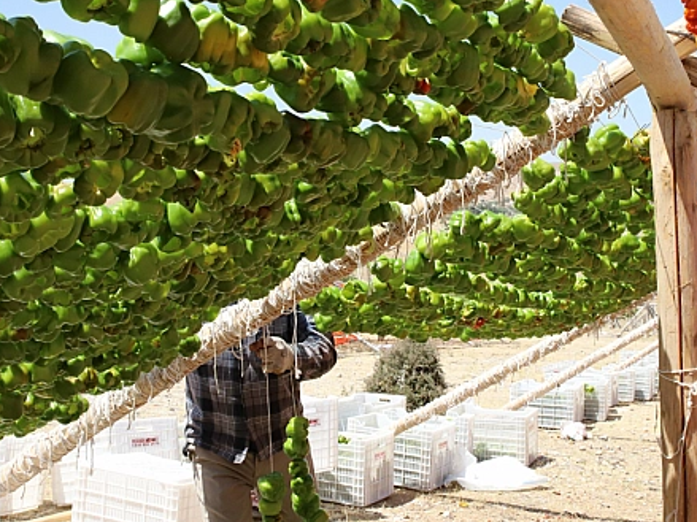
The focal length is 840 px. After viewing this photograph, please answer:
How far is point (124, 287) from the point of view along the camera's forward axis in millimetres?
2563

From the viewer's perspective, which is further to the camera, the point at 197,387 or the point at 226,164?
the point at 197,387

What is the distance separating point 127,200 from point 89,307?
926 millimetres

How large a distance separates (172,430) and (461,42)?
7747 millimetres

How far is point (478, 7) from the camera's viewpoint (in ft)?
5.83

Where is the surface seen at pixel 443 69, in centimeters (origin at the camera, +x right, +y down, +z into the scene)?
(22, -45, 195)

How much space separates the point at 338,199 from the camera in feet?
8.42

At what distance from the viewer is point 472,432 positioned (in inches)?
416

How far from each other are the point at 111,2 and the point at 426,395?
1286 centimetres

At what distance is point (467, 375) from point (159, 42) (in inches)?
792

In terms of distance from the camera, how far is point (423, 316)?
19.1ft

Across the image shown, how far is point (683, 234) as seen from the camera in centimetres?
324

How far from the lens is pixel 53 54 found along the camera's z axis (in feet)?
4.04

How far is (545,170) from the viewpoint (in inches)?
141

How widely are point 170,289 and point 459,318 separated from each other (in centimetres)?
363

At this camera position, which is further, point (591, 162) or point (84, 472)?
point (84, 472)

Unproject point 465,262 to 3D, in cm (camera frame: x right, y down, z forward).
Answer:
(60, 1, 426)

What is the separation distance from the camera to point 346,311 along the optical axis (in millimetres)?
5284

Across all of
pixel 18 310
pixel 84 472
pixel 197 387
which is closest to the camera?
pixel 18 310

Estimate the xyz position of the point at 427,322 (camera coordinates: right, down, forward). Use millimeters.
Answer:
(590, 459, 6202)

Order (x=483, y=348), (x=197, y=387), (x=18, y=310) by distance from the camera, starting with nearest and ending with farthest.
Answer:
(x=18, y=310)
(x=197, y=387)
(x=483, y=348)

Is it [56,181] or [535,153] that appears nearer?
[56,181]

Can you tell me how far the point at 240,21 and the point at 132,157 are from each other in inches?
15.6
